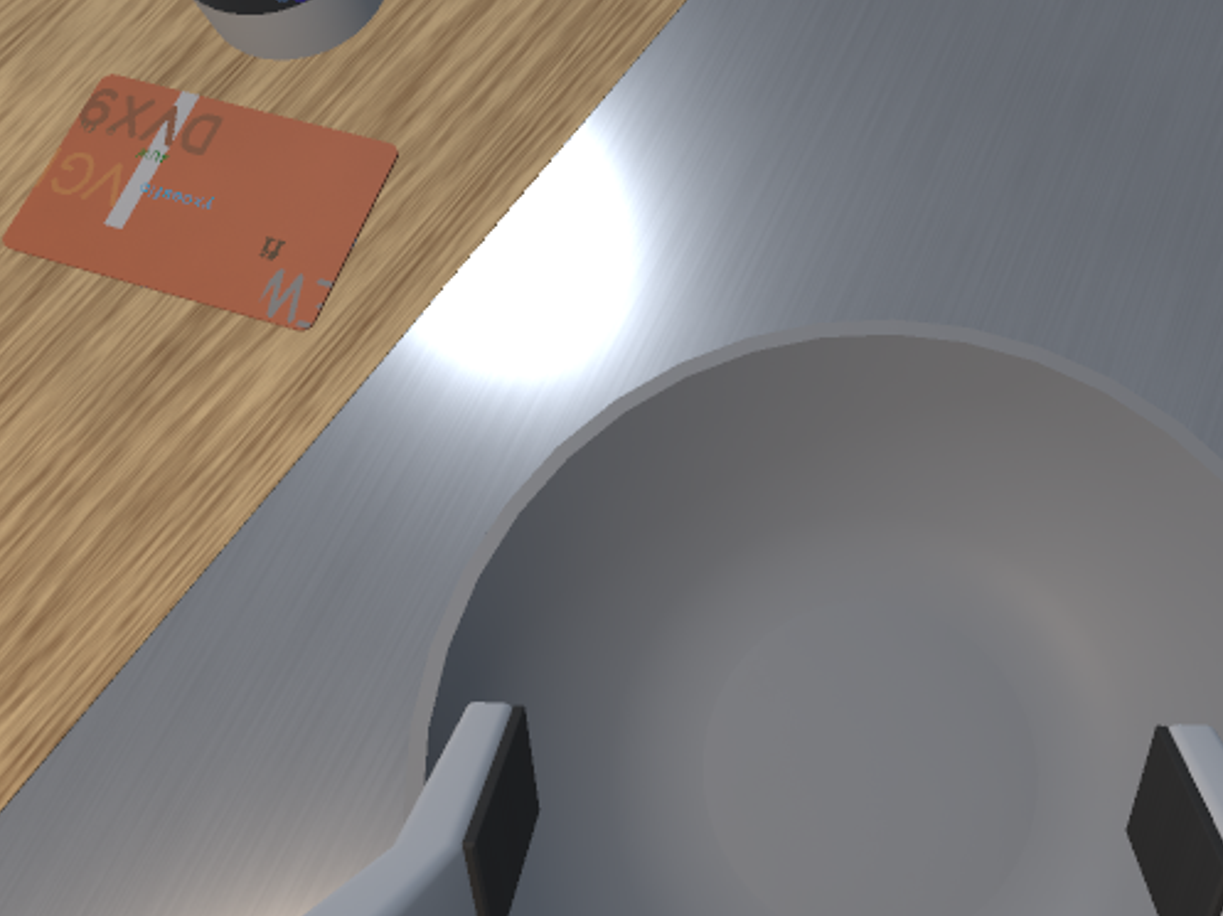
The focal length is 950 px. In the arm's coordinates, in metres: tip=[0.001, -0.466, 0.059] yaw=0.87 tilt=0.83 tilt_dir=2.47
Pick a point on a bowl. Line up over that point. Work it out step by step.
Bowl: at (882, 727)
Going straight down, the gripper lands at: (828, 774)
Gap right in the image ≈ 0.011 m
Gap up in the image ≈ 0.009 m
Image right, in the arm's axes = (cos(yaw), sin(yaw)) = (cos(0.87), sin(0.87)) = (0.645, 0.764)
Image up, in the arm's axes = (-sin(yaw), cos(yaw)) = (-0.764, 0.645)
Move = gap right × image right + gap up × image up = 0.011 × (0.645, 0.764) + 0.009 × (-0.764, 0.645) = (0.000, 0.014) m
Target = tip + move = (0.001, -0.466) + (0.000, 0.014) = (0.001, -0.452) m
Distance to move = √(0.000² + 0.014²) = 0.014 m
Lined up to begin with (within 0.02 m)? 0.014 < 0.02, so yes
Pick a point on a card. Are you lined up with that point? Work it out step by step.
Card: at (205, 200)
Going straight down, the gripper lands at: (828, 774)
Gap right in the image ≈ -0.154 m
Gap up in the image ≈ 0.132 m
Image right, in the arm's axes = (cos(yaw), sin(yaw)) = (cos(0.87), sin(0.87)) = (0.645, 0.764)
Image up, in the arm's axes = (-sin(yaw), cos(yaw)) = (-0.764, 0.645)
Move = gap right × image right + gap up × image up = -0.154 × (0.645, 0.764) + 0.132 × (-0.764, 0.645) = (-0.200, -0.033) m
Target = tip + move = (0.001, -0.466) + (-0.200, -0.033) = (-0.199, -0.499) m
Distance to move = √((-0.200)² + (-0.033)²) = 0.203 m
Lined up (within 0.02 m)? 0.203 ≥ 0.02, so no
